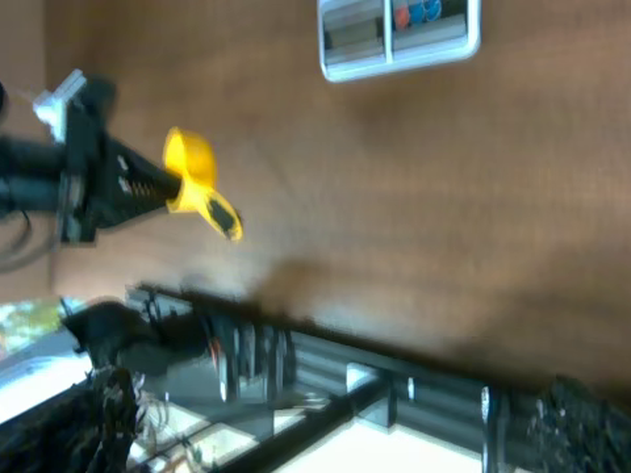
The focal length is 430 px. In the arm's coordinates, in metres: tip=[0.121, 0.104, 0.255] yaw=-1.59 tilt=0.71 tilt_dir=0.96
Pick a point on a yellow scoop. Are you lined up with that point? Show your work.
Yellow scoop: at (189, 157)
Where the gripper would land if lowered vertically: (558, 268)
Gap right in the image ≈ -0.247 m
Gap up in the image ≈ 0.083 m
Image right, in the arm's axes = (cos(yaw), sin(yaw)) = (cos(-1.59), sin(-1.59)) = (-0.019, -1.000)
Image up, in the arm's axes = (-sin(yaw), cos(yaw)) = (1.000, -0.019)
Move = gap right × image right + gap up × image up = -0.247 × (-0.019, -1.000) + 0.083 × (1.000, -0.019) = (0.088, 0.245) m
New position = tip + move = (0.121, 0.104) + (0.088, 0.245) = (0.209, 0.349) m
Distance to move = √(0.088² + 0.245²) = 0.260 m
Lined up (within 0.02 m)? 0.260 ≥ 0.02, so no
